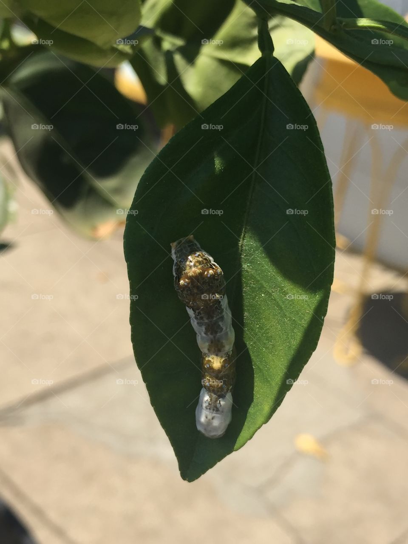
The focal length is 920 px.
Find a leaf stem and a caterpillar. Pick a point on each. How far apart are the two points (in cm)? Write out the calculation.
Leaf stem: at (264, 36), depth: about 19.9 cm
Caterpillar: at (208, 332), depth: about 20.3 cm
Offset across the image: about 6.5 cm
Depth offset = 20.3 - 19.9 = 0.4 cm
Total distance = sqrt(offset across the image^2 + depth offset^2) = sqrt(6.5^2 + 0.4^2) = 6.5 cm
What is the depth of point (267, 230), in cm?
20.2
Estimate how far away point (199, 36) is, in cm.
26.6
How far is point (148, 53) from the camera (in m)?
0.262
